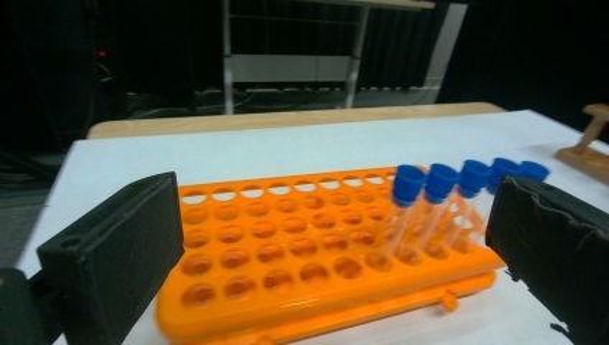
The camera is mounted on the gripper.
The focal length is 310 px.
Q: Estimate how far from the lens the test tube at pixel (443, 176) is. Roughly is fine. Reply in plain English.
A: In this image, the depth of the test tube at pixel (443, 176) is roughly 17 cm.
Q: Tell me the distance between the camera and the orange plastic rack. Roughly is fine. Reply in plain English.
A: The z-distance from the camera to the orange plastic rack is 19 cm.
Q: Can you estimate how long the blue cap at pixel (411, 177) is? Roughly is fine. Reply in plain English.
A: Measured end to end, the blue cap at pixel (411, 177) is approximately 2 cm.
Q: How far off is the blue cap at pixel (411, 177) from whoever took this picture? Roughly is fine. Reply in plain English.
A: The range from the camera to the blue cap at pixel (411, 177) is 17 cm.
